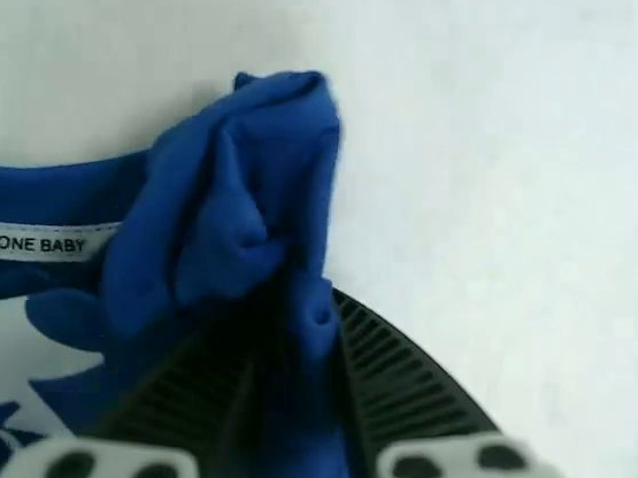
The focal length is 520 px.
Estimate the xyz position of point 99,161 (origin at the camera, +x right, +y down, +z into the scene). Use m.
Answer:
(-0.058, -0.021, 0.139)

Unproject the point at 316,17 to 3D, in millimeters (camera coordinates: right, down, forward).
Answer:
(-1, -60, 140)

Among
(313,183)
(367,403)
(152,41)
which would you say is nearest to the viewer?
(367,403)

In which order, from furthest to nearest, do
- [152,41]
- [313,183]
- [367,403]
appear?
[152,41], [313,183], [367,403]

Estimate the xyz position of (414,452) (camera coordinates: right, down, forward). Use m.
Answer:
(0.014, 0.032, 0.078)

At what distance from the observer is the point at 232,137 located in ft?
0.383

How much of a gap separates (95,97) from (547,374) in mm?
154

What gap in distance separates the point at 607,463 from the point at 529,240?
7.8cm

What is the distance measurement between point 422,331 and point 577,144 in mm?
70

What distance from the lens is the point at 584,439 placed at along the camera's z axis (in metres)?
0.162

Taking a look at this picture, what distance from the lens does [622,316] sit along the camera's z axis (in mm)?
155

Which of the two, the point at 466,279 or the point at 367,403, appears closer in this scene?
the point at 367,403

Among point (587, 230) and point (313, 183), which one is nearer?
point (313, 183)

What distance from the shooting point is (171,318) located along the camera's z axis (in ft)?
0.432

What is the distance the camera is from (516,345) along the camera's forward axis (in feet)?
0.515

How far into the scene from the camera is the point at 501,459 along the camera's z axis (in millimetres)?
75

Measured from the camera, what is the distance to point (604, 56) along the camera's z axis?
0.463 ft

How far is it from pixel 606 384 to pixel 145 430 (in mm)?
139

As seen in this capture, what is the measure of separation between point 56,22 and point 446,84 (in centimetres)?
10.7

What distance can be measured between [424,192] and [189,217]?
66 millimetres

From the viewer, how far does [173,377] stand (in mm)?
97

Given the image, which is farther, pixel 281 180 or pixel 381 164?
pixel 381 164

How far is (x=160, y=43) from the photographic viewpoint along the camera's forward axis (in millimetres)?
141
